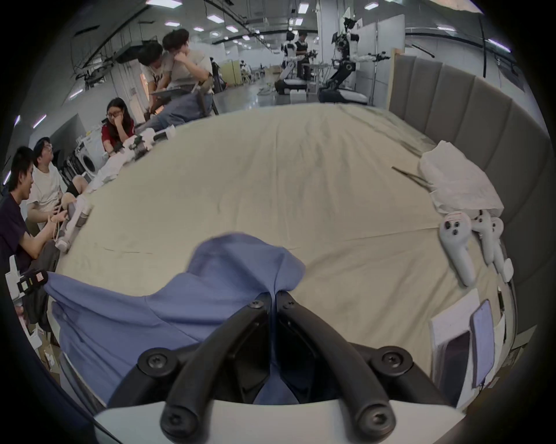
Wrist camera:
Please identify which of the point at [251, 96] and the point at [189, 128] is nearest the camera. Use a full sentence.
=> Looking at the point at [251, 96] and the point at [189, 128], what sits nearer the lens is the point at [189, 128].
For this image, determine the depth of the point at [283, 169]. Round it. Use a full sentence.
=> Relative to the camera, the point at [283, 169] sits at a depth of 33 cm.
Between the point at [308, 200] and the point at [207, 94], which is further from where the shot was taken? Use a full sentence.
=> Comparing how far the point at [207, 94] and the point at [308, 200] are from the camera, the farther is the point at [207, 94].
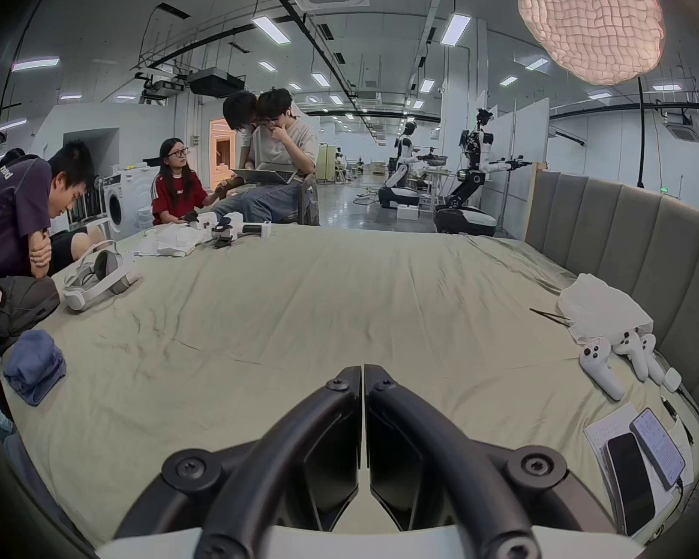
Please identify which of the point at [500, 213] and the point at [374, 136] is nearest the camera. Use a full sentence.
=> Looking at the point at [500, 213] and the point at [374, 136], what sits nearer the lens is the point at [500, 213].
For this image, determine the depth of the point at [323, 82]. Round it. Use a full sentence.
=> Relative to the camera, the point at [323, 82] sits at a depth of 579 cm.
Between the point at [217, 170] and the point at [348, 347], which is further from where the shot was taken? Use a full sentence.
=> Comparing how far the point at [348, 347] and the point at [217, 170] are from the camera, the farther is the point at [217, 170].
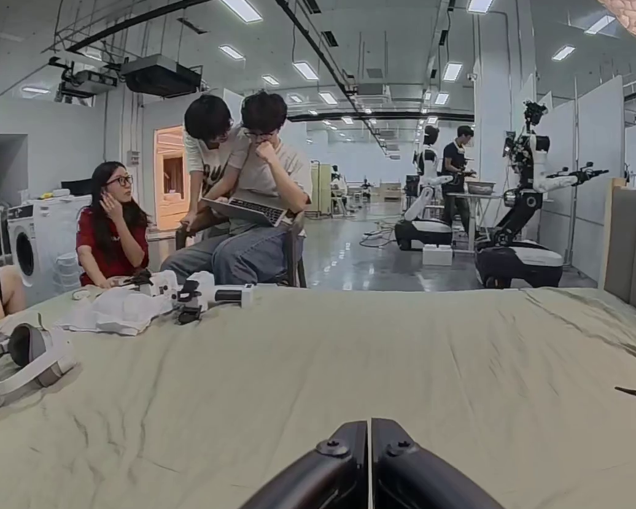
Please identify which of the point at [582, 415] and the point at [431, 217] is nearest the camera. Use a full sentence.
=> Looking at the point at [582, 415] and the point at [431, 217], what sits nearer the lens is the point at [582, 415].
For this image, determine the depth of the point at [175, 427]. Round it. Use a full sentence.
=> Relative to the camera, the point at [175, 427] sits at a depth of 44 cm.
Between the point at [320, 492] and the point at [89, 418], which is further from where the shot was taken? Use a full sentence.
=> Comparing how far the point at [89, 418] and the point at [320, 492] are from the camera, the farther is the point at [89, 418].
